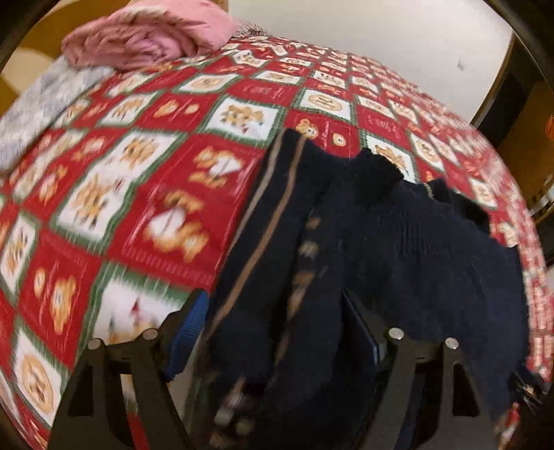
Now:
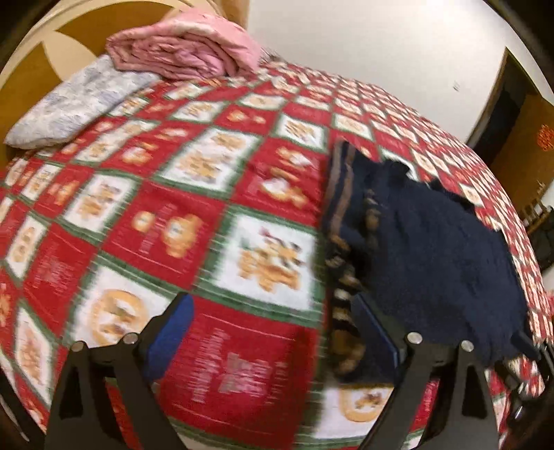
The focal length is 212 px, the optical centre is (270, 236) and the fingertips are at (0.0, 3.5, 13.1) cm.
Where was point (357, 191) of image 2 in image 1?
[293, 227]
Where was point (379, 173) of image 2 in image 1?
[339, 184]
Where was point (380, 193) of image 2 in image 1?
[334, 221]
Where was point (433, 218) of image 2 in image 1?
[431, 262]
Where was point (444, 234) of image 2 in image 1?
[441, 292]
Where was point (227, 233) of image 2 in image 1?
[94, 306]
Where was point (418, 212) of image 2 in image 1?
[407, 251]
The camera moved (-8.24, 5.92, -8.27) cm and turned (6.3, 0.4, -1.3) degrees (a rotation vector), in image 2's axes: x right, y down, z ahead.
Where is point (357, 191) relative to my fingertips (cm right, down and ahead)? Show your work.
Same point in image 1: (293, 227)
Lens distortion: too large to triangulate
Depth ≈ 21.4 cm
Right of the camera ≈ 9.5 cm
Down from the camera ≈ -4.9 cm
Offset = (right, down, depth) − fingertips = (9.5, -4.9, 21.4) − (0.0, 3.5, 13.1) = (9.5, -8.4, 8.3) cm
Between the fingers? no
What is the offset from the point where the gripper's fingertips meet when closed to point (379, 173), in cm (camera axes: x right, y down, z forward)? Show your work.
Same point in image 1: (339, 184)
Lens distortion: too large to triangulate
Depth ≈ 24.3 cm
Right of the camera ≈ 14.3 cm
Down from the camera ≈ -8.2 cm
Offset = (right, down, depth) − fingertips = (14.3, -8.2, 24.3) − (0.0, 3.5, 13.1) = (14.3, -11.7, 11.2) cm
Between the fingers? no
